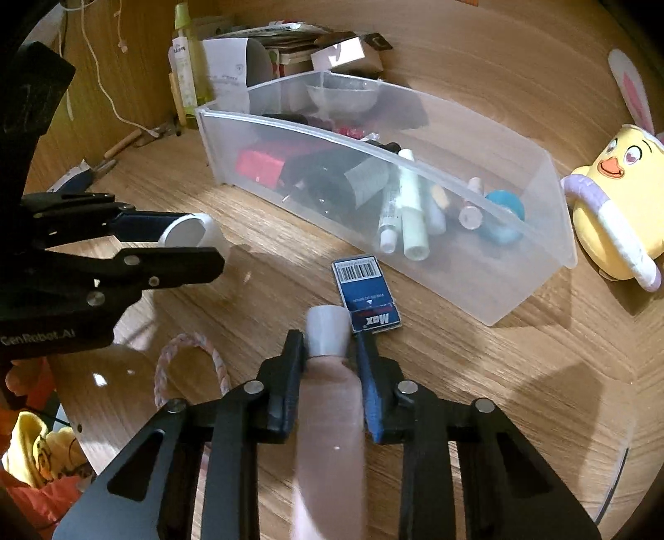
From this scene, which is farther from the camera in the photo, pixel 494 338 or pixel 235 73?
pixel 235 73

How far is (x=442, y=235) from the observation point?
0.373 feet

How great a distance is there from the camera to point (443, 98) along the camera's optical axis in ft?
0.85

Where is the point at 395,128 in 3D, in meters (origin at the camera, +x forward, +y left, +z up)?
(0.229, -0.071, 0.154)

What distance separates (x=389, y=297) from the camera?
0.14 metres

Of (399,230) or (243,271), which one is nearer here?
(399,230)

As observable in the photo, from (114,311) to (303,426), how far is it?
0.08 metres

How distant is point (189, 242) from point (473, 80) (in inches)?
14.18

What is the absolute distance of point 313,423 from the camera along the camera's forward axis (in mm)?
90

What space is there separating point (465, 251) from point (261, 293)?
0.11 meters

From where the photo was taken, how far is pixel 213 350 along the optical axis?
0.12 metres

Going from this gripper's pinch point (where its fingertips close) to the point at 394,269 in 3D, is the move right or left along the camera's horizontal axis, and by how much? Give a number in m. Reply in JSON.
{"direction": "right", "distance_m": 0.041}

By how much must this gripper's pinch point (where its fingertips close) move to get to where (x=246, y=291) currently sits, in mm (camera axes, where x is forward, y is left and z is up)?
(19, 49, 28)

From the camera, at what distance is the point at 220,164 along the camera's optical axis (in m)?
0.19

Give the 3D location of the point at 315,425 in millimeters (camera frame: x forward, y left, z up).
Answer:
(89, 5, -58)

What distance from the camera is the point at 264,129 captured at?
13.1 cm

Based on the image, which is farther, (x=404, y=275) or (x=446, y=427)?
(x=404, y=275)

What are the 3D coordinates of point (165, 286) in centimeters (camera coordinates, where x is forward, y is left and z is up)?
(9.9, 7.2, -0.4)

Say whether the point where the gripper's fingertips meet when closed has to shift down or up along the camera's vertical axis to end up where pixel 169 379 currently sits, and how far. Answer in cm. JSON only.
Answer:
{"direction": "down", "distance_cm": 1.9}

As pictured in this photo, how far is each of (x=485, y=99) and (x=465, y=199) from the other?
0.28 meters

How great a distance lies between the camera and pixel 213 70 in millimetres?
243

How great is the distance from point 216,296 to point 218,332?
0.02 meters

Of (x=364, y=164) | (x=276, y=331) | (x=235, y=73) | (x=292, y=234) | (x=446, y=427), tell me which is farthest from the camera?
(x=235, y=73)

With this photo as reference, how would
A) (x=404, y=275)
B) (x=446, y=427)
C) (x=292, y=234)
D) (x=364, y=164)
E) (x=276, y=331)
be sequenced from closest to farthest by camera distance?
(x=446, y=427)
(x=364, y=164)
(x=276, y=331)
(x=404, y=275)
(x=292, y=234)

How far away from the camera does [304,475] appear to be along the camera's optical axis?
7.6 cm

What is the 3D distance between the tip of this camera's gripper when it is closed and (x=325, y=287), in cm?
3.7

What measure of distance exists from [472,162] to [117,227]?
288mm
